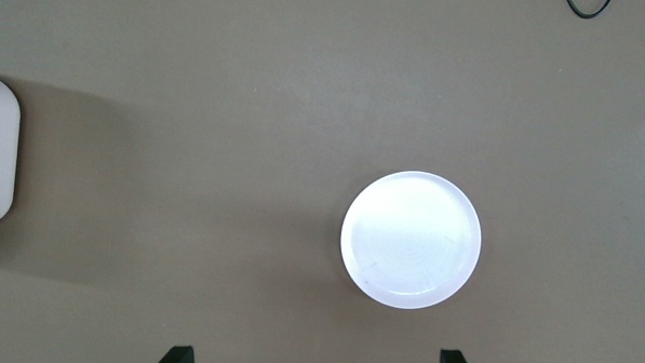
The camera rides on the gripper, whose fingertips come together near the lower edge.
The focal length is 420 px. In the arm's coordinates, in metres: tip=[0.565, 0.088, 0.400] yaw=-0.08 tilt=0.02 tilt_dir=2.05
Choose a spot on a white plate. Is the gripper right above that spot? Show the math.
White plate: pixel (412, 227)
Where the gripper would land: (340, 220)
Error right in the picture ≈ 0.096 m
Error up in the picture ≈ -0.009 m
Picture right, in the arm's axes = (cos(yaw), sin(yaw)) = (cos(-0.08), sin(-0.08)) = (0.997, -0.080)
Picture up, in the arm's axes = (-sin(yaw), cos(yaw)) = (0.080, 0.997)
Move = error right · picture right + error up · picture up = 0.096 · (0.997, -0.080) + (-0.009) · (0.080, 0.997) = (0.095, -0.017) m
Target = tip + move = (0.565, 0.088) + (0.095, -0.017) = (0.660, 0.071) m
Distance to move = √(0.095² + (-0.017)²) = 0.097 m
Lined up (within 0.02 m)? 0.097 ≥ 0.02, so no
